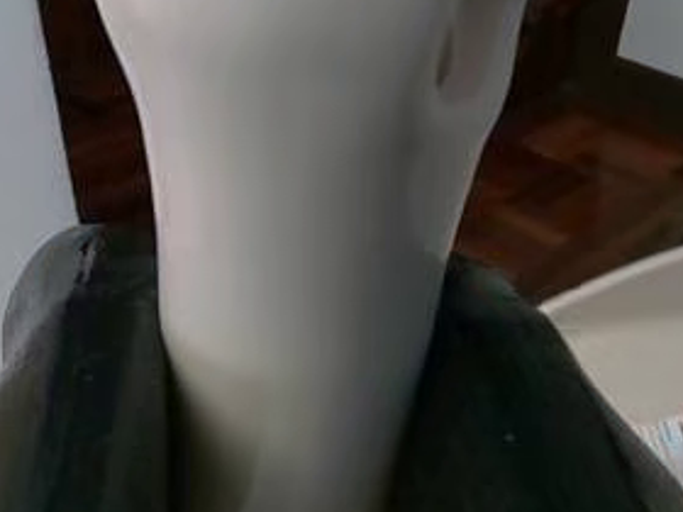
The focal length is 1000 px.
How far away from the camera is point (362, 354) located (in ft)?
0.230

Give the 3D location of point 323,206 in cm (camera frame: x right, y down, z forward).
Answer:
(-0.1, -0.3, 6.2)

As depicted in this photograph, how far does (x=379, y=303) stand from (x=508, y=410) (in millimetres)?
11

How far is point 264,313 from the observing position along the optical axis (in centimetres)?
6.7

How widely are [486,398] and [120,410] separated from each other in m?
0.024

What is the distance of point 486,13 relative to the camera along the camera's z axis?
63 millimetres

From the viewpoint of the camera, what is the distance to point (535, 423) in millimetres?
65

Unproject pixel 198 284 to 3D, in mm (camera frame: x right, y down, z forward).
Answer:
(-10, 2, 68)

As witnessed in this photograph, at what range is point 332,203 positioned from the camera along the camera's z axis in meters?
0.062

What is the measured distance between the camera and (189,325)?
7.0 centimetres

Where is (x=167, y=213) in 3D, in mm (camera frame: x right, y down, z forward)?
(-12, -3, 67)

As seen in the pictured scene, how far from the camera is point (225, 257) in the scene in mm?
65

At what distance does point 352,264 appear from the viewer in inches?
2.56

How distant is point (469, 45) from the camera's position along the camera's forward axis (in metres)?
0.063

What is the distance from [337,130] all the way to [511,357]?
2.1 centimetres
